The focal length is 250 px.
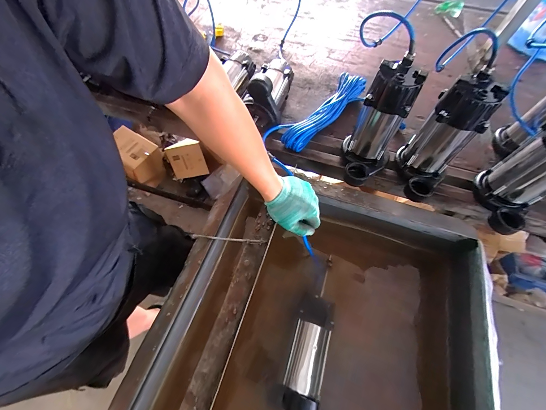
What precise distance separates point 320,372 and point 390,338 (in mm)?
207

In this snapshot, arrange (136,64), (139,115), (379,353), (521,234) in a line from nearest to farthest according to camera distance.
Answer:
(136,64) < (379,353) < (139,115) < (521,234)

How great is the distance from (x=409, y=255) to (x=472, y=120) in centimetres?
35.8

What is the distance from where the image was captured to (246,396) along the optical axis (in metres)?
0.521

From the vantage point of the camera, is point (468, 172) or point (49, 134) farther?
point (468, 172)

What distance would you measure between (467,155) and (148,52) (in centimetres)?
77.8

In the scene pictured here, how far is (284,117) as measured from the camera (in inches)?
28.49

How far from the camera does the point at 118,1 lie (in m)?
0.190

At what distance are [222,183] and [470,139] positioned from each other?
1.124 m

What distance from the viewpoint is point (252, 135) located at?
36.8cm

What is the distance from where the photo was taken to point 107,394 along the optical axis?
944 millimetres

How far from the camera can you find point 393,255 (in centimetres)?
68.6

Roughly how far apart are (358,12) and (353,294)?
109.0 centimetres

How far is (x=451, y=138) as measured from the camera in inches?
19.73

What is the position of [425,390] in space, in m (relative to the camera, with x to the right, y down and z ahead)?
(0.311, 0.378, 0.504)

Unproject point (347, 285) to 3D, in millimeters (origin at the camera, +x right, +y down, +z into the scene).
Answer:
(200, 218, 664)

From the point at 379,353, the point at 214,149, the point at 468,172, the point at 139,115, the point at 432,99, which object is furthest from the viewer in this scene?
the point at 432,99

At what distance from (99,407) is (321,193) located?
1154 millimetres

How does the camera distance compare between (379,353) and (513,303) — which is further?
(513,303)

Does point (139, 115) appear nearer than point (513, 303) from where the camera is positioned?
Yes

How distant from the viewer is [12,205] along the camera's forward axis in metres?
0.178

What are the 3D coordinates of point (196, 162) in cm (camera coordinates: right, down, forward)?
(-39.3, -21.7, 126.6)

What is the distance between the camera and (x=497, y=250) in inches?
44.76
